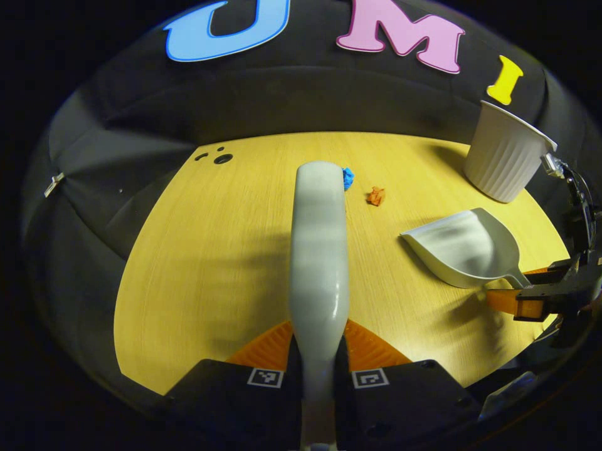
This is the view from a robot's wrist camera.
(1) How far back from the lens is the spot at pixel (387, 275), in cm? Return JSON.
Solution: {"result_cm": 26.0}
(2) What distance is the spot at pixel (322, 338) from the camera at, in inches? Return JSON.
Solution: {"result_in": 3.7}
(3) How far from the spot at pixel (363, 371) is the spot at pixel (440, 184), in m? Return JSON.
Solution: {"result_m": 0.479}
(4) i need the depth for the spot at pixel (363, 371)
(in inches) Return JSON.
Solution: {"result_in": 2.6}
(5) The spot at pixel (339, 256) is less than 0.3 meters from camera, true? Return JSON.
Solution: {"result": true}
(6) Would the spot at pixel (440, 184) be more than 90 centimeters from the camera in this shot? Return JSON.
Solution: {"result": false}
